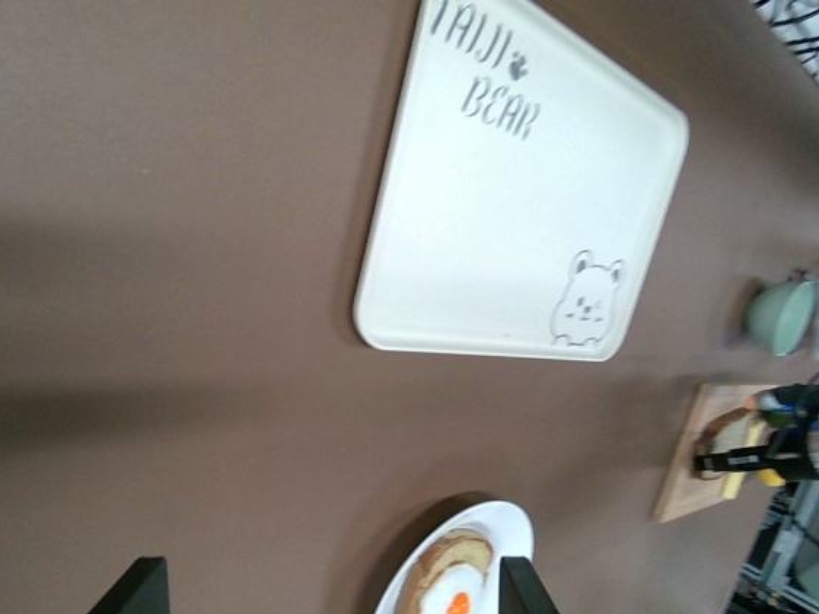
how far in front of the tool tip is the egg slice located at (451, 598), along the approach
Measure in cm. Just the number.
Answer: 37
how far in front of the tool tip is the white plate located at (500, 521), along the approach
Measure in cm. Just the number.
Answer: 40
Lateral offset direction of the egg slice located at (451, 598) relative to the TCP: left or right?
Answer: right
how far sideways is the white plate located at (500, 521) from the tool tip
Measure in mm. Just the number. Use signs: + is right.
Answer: +142
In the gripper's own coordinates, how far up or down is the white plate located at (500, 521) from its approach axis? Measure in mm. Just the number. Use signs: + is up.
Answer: -142
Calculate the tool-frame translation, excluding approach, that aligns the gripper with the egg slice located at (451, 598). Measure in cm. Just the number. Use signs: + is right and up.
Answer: (+9, -21)
